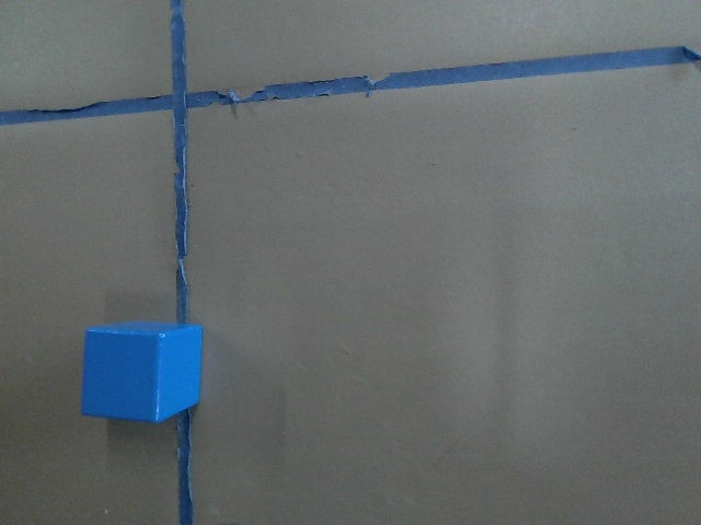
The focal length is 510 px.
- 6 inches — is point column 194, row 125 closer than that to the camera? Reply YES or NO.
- NO.
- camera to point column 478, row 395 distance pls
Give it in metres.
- Around 0.300 metres.
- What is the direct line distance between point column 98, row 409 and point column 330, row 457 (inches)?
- roughly 5.4 inches
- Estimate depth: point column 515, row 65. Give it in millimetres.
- It's 301 millimetres away.
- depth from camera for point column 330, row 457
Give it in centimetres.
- Close to 31.4 centimetres.
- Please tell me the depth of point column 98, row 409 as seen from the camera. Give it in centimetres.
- Somewhere near 28.6 centimetres.
